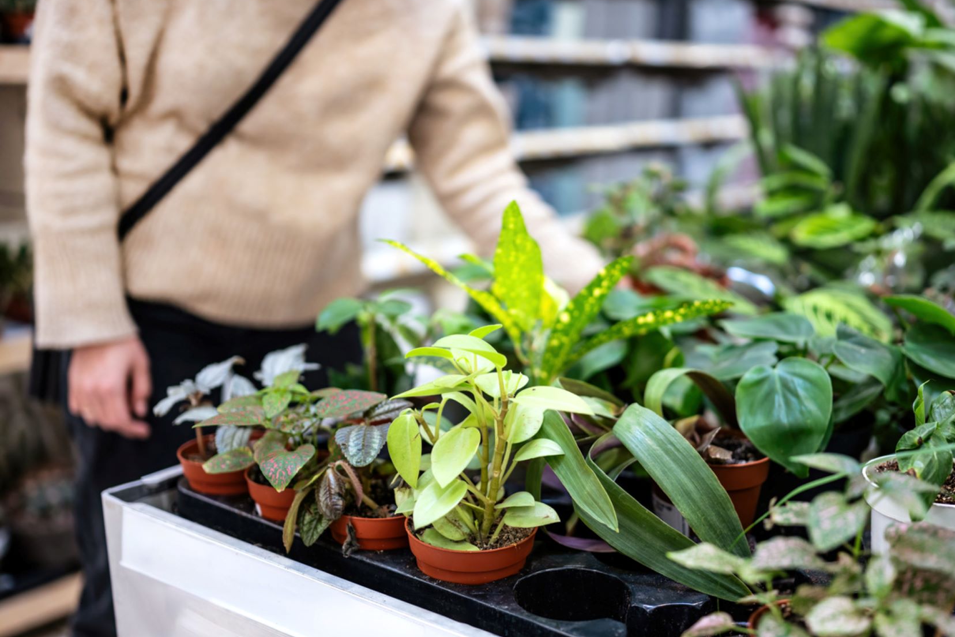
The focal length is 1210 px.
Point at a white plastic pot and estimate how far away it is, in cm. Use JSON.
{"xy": [948, 518], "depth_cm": 82.8}
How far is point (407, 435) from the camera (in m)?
0.864
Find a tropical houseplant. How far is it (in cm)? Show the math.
Location: (843, 609)
Opposite edges: (683, 635), (954, 600)
Size in pixels = √((954 − 683)² + (635 − 600)²) = 273 px
Actual size ≈ 16.3 cm
Depth = focal length × actual size ÷ size in pixels = 1210 × 16.3 ÷ 273 = 72.2 cm
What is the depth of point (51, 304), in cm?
129.9
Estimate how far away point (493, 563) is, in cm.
86.8
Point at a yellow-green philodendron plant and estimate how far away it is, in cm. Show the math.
Location: (478, 449)
Opposite edges: (476, 330), (483, 547)
Size in pixels = √((483 − 476)² + (547 − 330)²) = 217 px
Actual size ≈ 15.6 cm
Depth = focal length × actual size ÷ size in pixels = 1210 × 15.6 ÷ 217 = 87.0 cm
